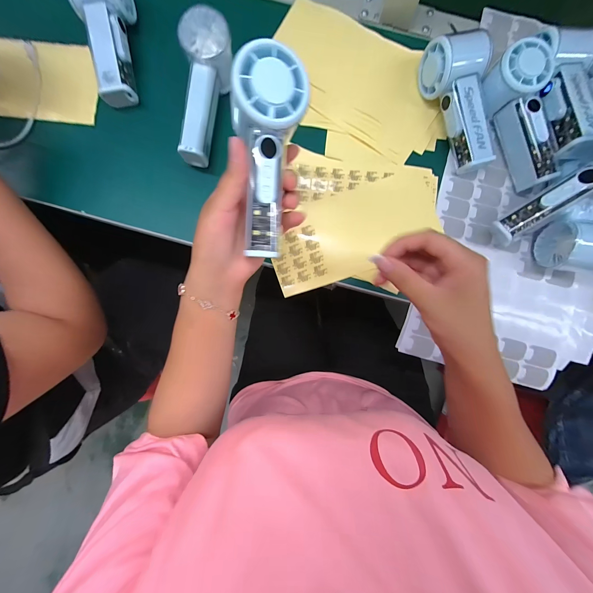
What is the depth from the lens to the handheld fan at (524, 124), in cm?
30.2
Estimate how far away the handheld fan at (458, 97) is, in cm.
30.6
